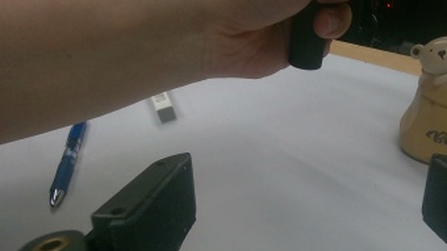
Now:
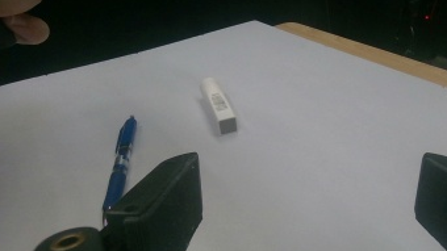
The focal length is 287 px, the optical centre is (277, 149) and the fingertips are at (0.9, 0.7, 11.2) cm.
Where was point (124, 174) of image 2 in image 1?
[71, 163]
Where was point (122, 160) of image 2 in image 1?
[70, 152]
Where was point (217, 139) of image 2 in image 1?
[159, 127]
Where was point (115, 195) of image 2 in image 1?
[61, 179]
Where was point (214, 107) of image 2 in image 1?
[154, 99]
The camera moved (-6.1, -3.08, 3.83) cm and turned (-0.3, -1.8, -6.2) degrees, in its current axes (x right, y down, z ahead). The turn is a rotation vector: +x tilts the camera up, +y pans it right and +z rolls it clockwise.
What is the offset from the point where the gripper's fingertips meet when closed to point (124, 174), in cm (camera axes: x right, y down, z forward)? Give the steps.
Match in image 1: (71, 163)
Lens distortion: small
Without the rotation = (71, 163) rotated by (0.3, 1.8, 6.2) degrees = (84, 140)
Shift in x = 84 - 124 = -40 px
Pixels from centre = 84 - 277 = -193 px
Depth = (focal length · move right - pixels from centre · move ahead) / shift = (287 · (-6.1) - (-193) · 3.83) / (-40) = (-1750.7 - (-739.19)) / (-40) = -1011.51 / (-40) = 25.3 cm
Right of the camera ≈ -13.7 cm
Down from the camera ≈ 2.2 cm
From the fingertips = (right, down, depth) - fingertips = (-13.7, 2.2, 25.3) - (0.9, 0.7, 11.2) = (-14.6, 1.5, 14.1) cm
Would closing now pinch that exact spot? no
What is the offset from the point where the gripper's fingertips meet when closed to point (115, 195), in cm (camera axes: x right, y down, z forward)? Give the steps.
Match in image 1: (61, 179)
Lens distortion: small
Without the rotation = (61, 179) rotated by (0.3, 1.8, 6.2) degrees = (73, 154)
Shift in x = 73 - 115 = -42 px
Pixels from centre = 73 - 277 = -204 px
Depth = (focal length · move right - pixels from centre · move ahead) / shift = (287 · (-6.1) - (-204) · 3.83) / (-42) = (-1750.7 - (-781.32)) / (-42) = -969.38 / (-42) = 23.1 cm
Right of the camera ≈ -13.2 cm
Down from the camera ≈ 3.7 cm
From the fingertips = (right, down, depth) - fingertips = (-13.2, 3.7, 23.1) - (0.9, 0.7, 11.2) = (-14.1, 3.0, 11.9) cm
Would closing now pinch that exact spot? no
